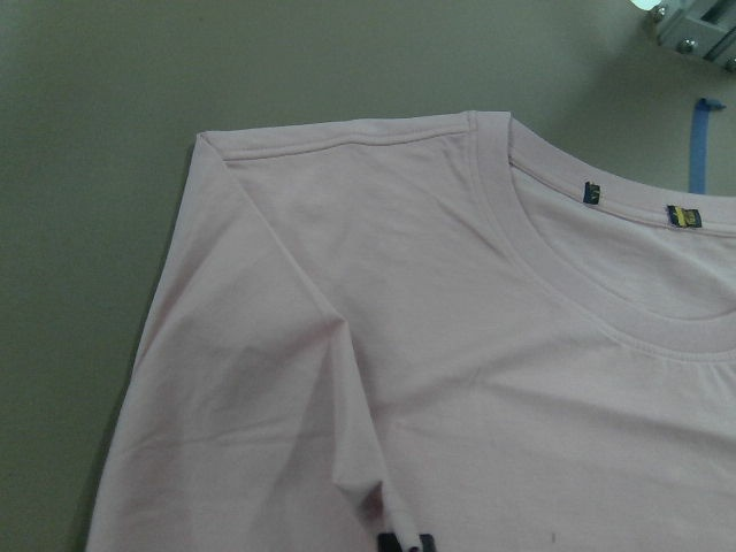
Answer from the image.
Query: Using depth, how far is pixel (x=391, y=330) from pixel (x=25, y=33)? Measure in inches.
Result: Somewhere around 8.7 inches.
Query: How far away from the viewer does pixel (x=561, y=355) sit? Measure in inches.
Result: The depth is 9.4 inches.
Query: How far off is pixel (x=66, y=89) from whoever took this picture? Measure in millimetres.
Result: Roughly 243 millimetres.
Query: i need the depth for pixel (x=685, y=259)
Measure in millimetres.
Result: About 271 millimetres.
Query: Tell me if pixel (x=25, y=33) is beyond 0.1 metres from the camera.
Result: Yes.
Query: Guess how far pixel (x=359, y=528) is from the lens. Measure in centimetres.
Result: The camera is 20.1 centimetres from pixel (x=359, y=528).
